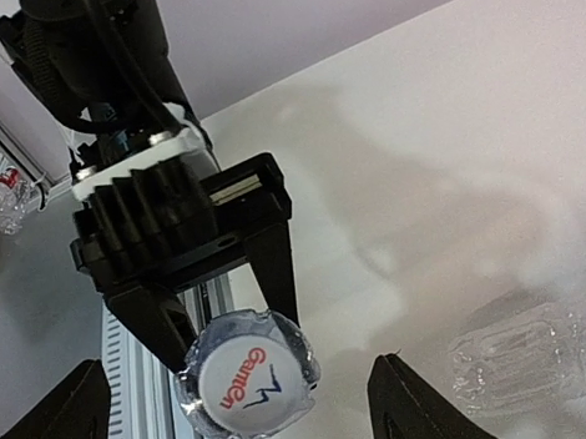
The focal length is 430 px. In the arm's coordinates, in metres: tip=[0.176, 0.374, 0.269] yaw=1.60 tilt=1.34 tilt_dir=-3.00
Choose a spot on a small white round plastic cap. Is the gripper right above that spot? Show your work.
Small white round plastic cap: at (252, 389)
Going straight down, the gripper lands at: (280, 411)
Offset right in the image ≈ -0.006 m
Offset up in the image ≈ 0.007 m
Image right, in the arm's axes = (cos(yaw), sin(yaw)) = (cos(1.60), sin(1.60)) = (-0.029, 1.000)
Image up, in the arm's axes = (-sin(yaw), cos(yaw)) = (-1.000, -0.029)
Move = offset right × image right + offset up × image up = -0.006 × (-0.029, 1.000) + 0.007 × (-1.000, -0.029) = (-0.007, -0.006) m
Target = tip + move = (0.176, 0.374) + (-0.007, -0.006) = (0.169, 0.368) m
Distance to move = √((-0.007)² + (-0.006)²) = 0.009 m
Lined up (within 0.02 m)? 0.009 < 0.02, so yes
